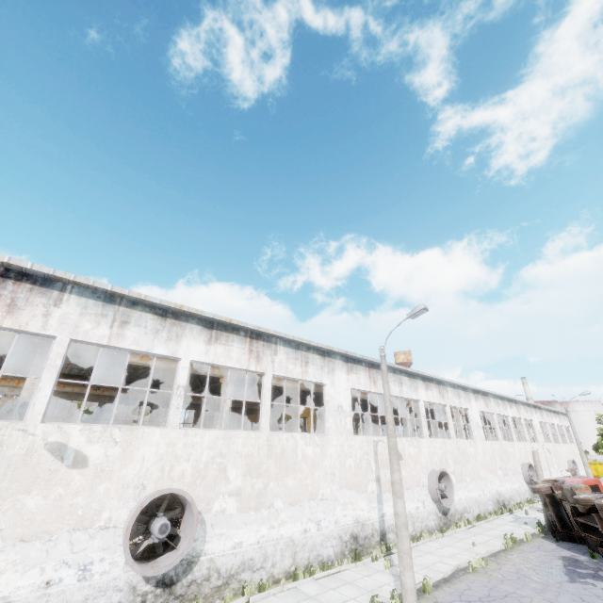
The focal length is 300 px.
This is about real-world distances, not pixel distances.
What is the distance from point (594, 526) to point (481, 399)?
15037mm

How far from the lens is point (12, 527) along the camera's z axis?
7.95m

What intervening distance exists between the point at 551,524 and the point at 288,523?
1866 centimetres

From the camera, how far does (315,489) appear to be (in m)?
14.2

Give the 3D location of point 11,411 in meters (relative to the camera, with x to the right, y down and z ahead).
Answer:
(-27.88, 10.56, 29.02)

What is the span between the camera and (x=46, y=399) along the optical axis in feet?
30.1

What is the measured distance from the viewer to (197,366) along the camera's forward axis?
1548 cm

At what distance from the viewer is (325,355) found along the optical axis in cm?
1761

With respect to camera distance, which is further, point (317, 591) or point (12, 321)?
point (317, 591)

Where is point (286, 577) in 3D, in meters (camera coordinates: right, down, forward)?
(-0.58, 11.03, 12.07)

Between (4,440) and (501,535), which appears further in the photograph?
(501,535)

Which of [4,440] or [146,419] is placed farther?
[146,419]

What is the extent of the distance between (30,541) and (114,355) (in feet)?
21.8

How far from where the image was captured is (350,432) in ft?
55.3

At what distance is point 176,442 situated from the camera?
11102mm

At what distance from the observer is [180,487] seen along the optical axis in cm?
1070

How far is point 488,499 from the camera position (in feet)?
79.5

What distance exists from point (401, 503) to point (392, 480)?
0.78 meters

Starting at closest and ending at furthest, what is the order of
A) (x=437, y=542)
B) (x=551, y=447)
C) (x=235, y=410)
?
(x=437, y=542)
(x=235, y=410)
(x=551, y=447)

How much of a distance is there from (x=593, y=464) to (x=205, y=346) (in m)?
76.4

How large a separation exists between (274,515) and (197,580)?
11.3 feet

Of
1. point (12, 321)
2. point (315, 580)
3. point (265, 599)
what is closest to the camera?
point (12, 321)

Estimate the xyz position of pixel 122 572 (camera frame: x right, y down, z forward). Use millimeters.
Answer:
(-5344, 8107, 9023)
